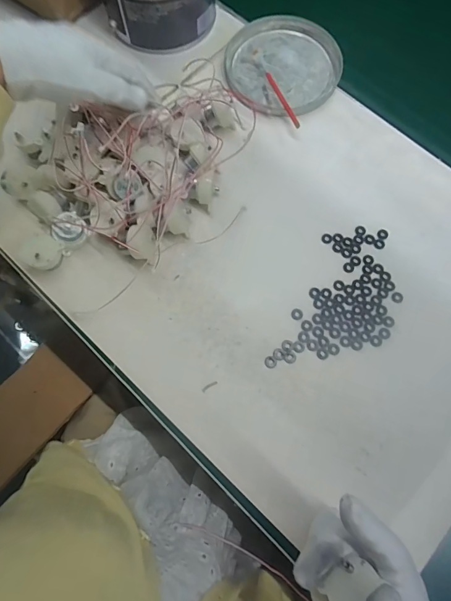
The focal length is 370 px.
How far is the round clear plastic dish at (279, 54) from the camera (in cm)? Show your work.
Edge pixels: (223, 66), (342, 66)
Physical span ≈ 13.7 cm
Span in pixels = 342 - 223 = 119 px
Distance from the camera = focal length * physical span / span in pixels = 370 * 13.7 / 119 = 42.6 cm
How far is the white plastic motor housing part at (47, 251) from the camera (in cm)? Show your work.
Edge pixels: (24, 241), (58, 266)
Physical span ≈ 4.0 cm
Span in pixels = sqrt((58 - 24)^2 + (266 - 241)^2) = 42 px
Distance from the camera = focal length * physical span / span in pixels = 370 * 4.0 / 42 = 35.2 cm
